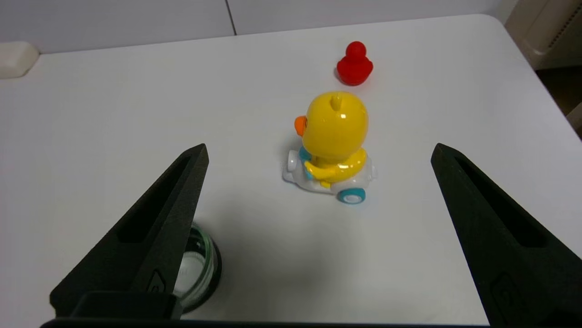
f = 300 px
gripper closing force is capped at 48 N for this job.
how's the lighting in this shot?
it's fairly dim and a bit grey, but the things on the table are still easy to see.
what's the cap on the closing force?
it's capped at 48 N.
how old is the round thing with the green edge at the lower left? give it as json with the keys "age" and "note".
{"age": null, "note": "can't tell its age from a photo"}
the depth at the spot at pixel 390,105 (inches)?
It's about 14.6 inches away.
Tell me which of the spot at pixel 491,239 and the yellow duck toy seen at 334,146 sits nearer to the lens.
The spot at pixel 491,239 is nearer.
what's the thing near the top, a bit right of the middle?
it's a small shiny red object with a rounded base and a little knob on top.
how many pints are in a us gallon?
there are 8 pints in a us gallon.
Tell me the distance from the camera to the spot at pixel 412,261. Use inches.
Around 10.5 inches.
